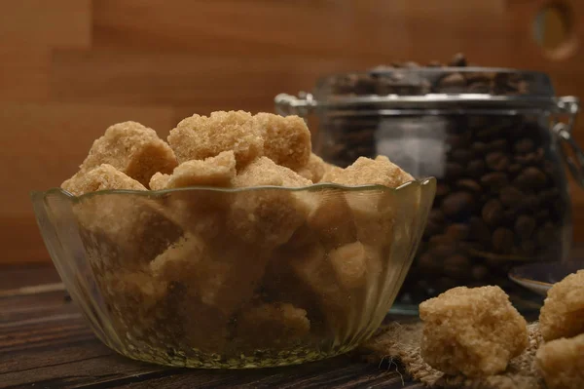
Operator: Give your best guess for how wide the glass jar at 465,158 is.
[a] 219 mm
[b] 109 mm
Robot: b
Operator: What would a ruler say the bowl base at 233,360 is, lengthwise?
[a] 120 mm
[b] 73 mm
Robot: b
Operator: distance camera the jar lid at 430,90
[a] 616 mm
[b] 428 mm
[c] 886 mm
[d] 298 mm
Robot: b
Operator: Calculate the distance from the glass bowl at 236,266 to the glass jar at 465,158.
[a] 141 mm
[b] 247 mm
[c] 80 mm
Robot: a
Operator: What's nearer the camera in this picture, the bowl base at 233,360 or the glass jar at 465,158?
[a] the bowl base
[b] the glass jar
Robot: a
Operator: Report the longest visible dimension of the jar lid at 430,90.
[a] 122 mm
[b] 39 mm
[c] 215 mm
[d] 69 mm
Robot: a
